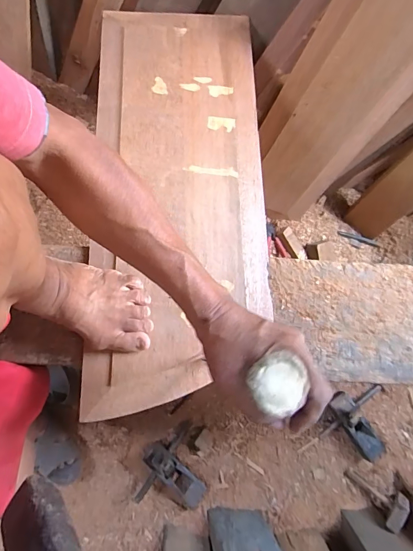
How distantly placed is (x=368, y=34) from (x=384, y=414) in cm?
99.9

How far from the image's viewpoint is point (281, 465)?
115.0 centimetres

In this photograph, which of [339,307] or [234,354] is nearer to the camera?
[234,354]

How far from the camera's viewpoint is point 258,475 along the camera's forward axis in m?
1.130

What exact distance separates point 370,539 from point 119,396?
87.2cm

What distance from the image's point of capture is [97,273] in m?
0.520

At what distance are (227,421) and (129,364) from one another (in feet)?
2.300

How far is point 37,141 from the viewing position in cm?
27.5

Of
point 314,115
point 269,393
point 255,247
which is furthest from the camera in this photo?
point 314,115

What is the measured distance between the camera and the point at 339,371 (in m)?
0.595

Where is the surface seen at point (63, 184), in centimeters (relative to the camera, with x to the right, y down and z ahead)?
(-13.4, -8.5, 32.7)

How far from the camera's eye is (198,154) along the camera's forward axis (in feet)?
1.972

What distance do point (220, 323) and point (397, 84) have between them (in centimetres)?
59.9

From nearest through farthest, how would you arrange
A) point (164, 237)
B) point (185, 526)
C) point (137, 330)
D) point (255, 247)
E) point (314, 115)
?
point (164, 237), point (137, 330), point (255, 247), point (314, 115), point (185, 526)

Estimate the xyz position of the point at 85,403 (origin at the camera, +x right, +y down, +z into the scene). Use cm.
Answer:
(-16.8, 17.2, 51.6)

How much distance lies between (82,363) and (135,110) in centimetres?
41.9

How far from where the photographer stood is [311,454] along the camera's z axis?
1.153 metres

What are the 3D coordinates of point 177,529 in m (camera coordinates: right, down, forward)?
(-0.083, 0.657, 1.050)

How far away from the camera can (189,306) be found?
0.354 meters

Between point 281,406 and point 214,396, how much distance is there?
2.847 ft

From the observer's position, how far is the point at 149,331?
0.534m

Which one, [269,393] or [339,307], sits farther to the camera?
[339,307]
